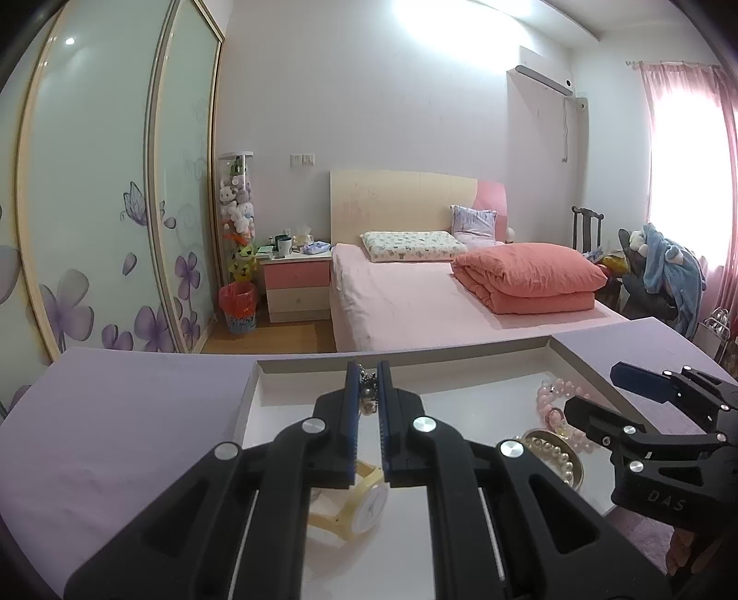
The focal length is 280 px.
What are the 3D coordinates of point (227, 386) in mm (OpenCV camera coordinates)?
(-139, 84, 248)

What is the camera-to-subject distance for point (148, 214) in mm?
978

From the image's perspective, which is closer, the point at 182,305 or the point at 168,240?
the point at 168,240

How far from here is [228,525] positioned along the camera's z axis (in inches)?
1.66

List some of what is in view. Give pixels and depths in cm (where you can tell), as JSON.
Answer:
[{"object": "thin chain necklace", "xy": [368, 400]}, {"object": "pink bed", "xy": [415, 300], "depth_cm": 121.3}, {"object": "flower-printed wardrobe", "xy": [116, 207]}, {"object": "folded coral quilt", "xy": [531, 277], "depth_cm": 102.9}]

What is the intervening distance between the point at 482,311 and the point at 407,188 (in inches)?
48.20

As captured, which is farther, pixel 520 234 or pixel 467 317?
pixel 520 234

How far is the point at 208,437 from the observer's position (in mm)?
186

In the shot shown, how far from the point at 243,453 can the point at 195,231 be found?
1.853 m

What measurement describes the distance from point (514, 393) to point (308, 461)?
0.247 meters

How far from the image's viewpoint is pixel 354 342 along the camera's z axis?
1.000 m

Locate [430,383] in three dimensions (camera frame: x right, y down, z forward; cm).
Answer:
(6.0, 7.9, 26.1)

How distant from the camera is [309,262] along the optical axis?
1.751 meters

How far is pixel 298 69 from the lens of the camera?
4.994 feet

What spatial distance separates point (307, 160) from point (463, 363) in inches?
77.23

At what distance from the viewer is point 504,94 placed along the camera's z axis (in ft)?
5.946

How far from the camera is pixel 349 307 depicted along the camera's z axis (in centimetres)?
119.7

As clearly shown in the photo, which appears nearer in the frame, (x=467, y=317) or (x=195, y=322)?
(x=467, y=317)
